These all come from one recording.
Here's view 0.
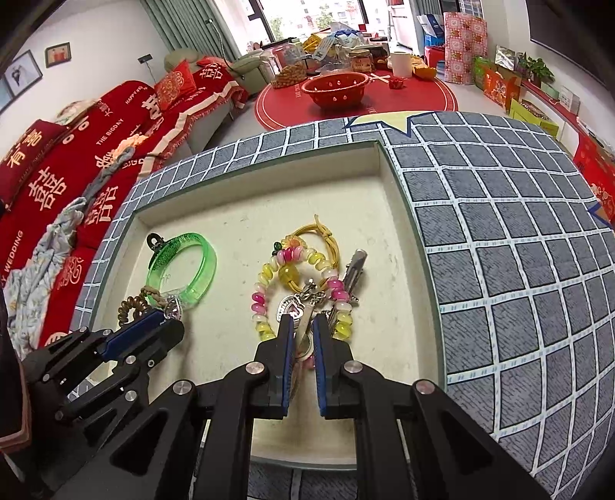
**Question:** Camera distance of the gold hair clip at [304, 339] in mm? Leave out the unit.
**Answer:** 130

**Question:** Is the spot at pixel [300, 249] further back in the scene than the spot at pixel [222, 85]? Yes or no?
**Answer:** No

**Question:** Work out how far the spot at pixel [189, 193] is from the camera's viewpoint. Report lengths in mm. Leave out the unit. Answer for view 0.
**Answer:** 221

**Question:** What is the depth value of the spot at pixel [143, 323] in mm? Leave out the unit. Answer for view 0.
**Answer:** 137

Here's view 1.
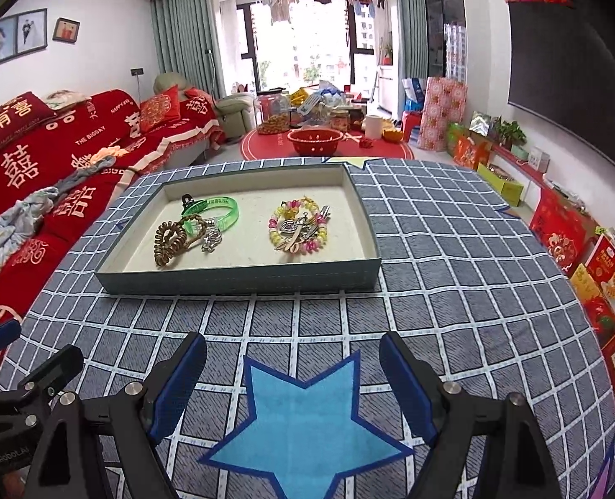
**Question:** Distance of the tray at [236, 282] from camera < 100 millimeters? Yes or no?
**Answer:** No

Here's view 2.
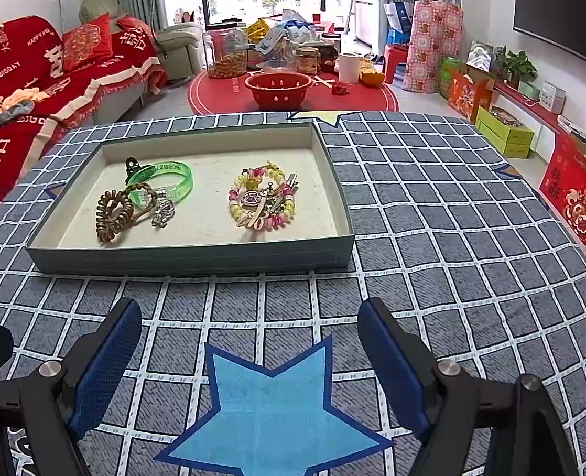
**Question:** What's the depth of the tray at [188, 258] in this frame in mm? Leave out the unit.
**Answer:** 238

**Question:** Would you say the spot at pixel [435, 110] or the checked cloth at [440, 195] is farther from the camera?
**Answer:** spot at pixel [435, 110]

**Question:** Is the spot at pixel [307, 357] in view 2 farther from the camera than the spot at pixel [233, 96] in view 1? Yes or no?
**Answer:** No

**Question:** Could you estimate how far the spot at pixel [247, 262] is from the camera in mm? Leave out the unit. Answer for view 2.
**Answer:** 247

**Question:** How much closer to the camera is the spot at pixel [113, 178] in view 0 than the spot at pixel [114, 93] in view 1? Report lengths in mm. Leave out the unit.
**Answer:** 614

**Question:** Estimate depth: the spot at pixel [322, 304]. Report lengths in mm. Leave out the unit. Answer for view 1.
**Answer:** 217

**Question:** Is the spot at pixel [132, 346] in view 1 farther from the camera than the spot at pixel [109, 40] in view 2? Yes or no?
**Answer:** No

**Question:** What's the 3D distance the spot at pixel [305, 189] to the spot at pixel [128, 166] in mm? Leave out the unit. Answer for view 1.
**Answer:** 1132

